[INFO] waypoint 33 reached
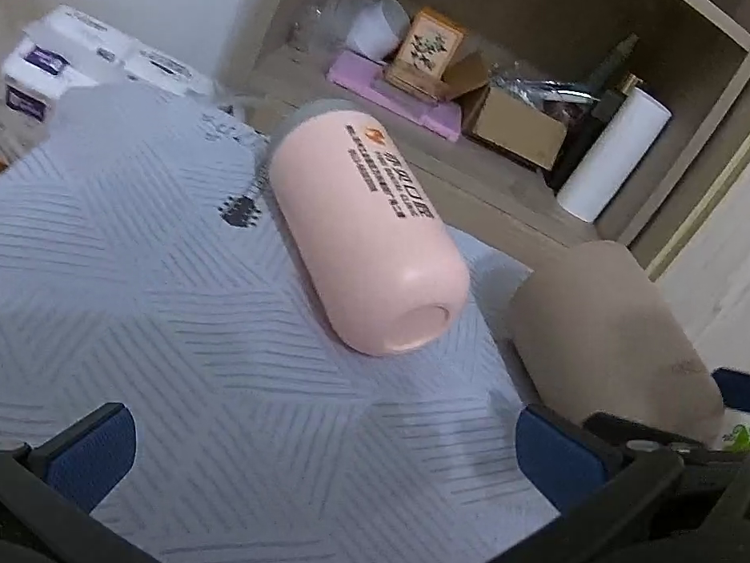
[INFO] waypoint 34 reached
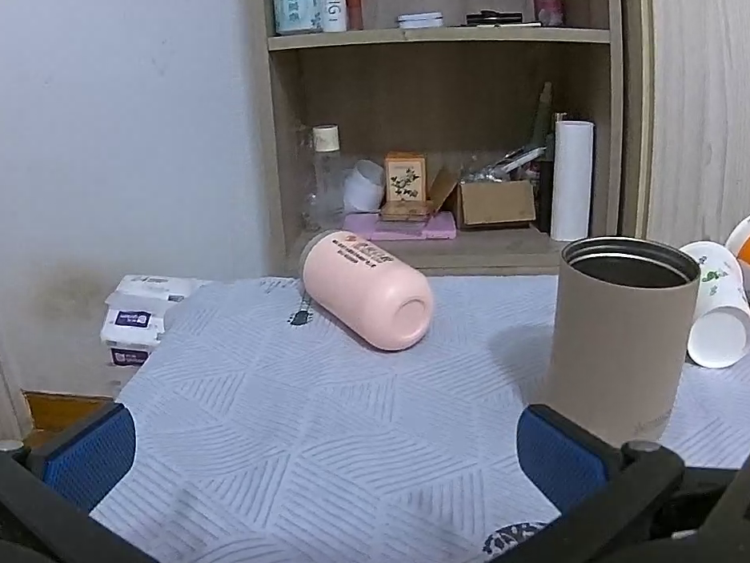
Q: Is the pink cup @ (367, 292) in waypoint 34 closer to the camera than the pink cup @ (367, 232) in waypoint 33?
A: no
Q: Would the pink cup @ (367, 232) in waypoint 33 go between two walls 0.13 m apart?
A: yes
